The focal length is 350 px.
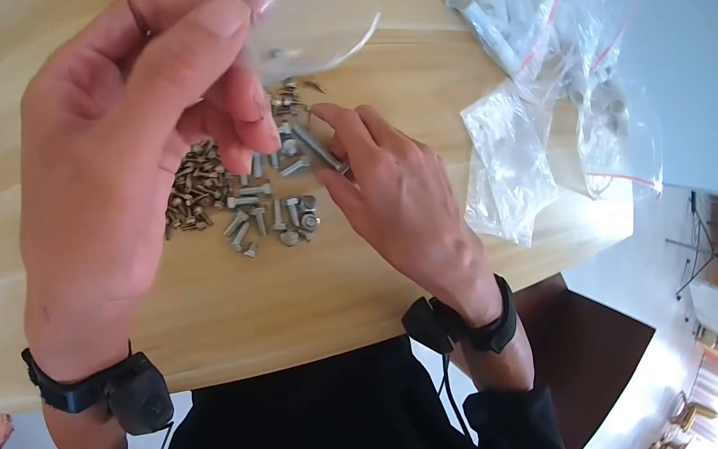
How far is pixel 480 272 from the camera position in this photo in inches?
9.37

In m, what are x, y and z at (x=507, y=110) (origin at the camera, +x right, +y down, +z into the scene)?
(0.159, -0.119, 0.325)

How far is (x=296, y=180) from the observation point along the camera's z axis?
0.281 metres

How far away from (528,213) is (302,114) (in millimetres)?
264

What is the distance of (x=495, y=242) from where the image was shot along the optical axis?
0.352 metres

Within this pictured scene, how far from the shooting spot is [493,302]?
25.1 centimetres

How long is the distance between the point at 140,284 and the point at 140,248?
1.5cm

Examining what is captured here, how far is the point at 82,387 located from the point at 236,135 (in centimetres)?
15.5

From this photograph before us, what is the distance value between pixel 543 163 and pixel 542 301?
600 mm

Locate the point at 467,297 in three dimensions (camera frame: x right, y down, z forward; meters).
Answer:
(0.076, 0.048, 0.228)

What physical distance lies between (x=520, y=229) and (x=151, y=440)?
0.496 m

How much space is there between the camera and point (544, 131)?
349mm

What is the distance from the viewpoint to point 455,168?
332mm

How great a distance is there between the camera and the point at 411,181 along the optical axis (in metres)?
0.219

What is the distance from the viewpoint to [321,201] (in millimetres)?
287

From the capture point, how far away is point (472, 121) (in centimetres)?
30.8

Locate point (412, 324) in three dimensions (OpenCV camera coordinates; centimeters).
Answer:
(4.7, 8.3, 28.5)
